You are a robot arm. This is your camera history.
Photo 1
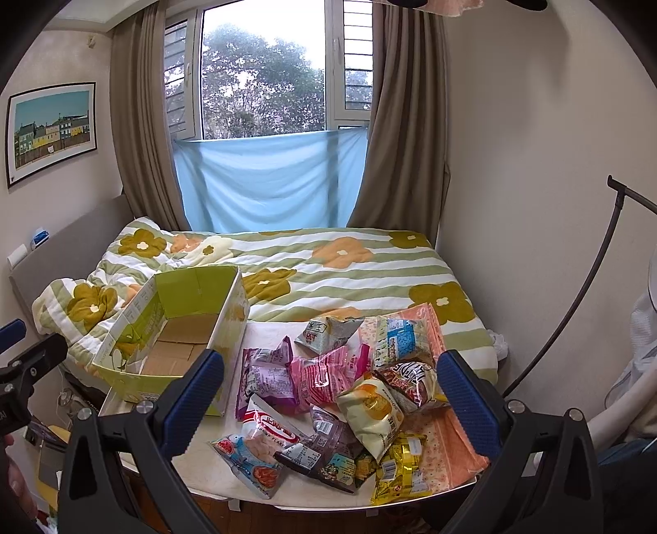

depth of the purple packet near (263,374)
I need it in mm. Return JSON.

{"estimate_mm": 344}

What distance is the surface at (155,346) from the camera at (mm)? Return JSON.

{"estimate_mm": 450}

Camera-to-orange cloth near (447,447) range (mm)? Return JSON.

{"estimate_mm": 285}

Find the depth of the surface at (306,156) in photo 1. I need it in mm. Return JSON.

{"estimate_mm": 1382}

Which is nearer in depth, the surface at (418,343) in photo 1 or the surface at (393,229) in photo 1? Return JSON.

{"estimate": "surface at (418,343) in photo 1"}

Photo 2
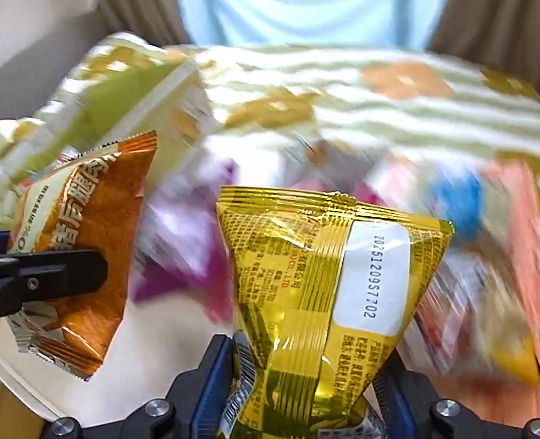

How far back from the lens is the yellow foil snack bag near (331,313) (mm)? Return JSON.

{"estimate_mm": 88}

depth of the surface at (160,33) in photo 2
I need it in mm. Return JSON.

{"estimate_mm": 1346}

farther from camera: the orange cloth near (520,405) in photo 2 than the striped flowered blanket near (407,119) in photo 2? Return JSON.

{"estimate": false}

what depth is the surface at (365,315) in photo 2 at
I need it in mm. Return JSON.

{"estimate_mm": 87}

